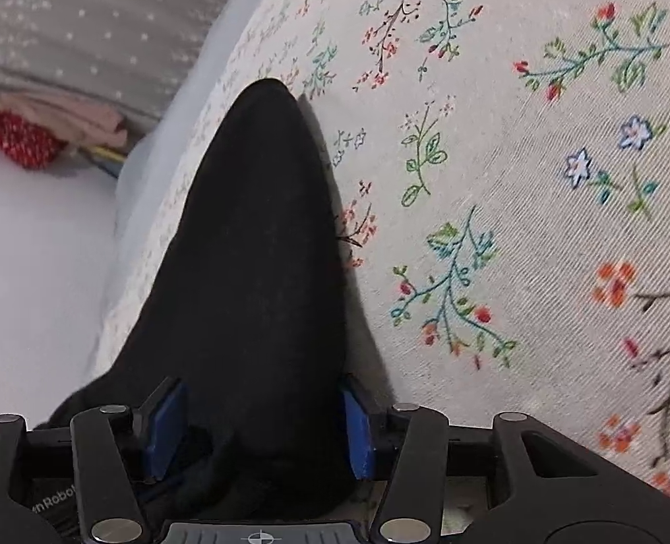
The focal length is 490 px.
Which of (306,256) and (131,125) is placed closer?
(306,256)

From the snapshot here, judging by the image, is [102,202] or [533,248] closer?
[533,248]

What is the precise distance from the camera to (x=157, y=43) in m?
2.025

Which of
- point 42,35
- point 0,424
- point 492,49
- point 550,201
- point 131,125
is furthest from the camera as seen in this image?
point 131,125

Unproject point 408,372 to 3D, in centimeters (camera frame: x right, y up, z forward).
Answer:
(2.6, -3.4, 16.8)

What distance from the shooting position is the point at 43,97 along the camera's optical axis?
2015 mm

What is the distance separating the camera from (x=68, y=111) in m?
2.076

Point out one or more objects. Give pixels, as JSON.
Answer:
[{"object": "folded fabric", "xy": [262, 274]}]

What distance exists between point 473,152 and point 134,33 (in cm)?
230.1

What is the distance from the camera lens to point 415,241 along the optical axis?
18.0 centimetres

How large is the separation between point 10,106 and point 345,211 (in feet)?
8.045

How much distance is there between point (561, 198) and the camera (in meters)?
0.128

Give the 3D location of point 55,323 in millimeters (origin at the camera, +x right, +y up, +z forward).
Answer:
(-1004, -187, 1589)

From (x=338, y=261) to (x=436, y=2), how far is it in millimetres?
128

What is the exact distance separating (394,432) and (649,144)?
0.094 meters

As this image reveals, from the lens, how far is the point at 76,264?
185.0 centimetres

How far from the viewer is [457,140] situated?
17.3cm

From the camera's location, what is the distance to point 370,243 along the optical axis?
201 millimetres
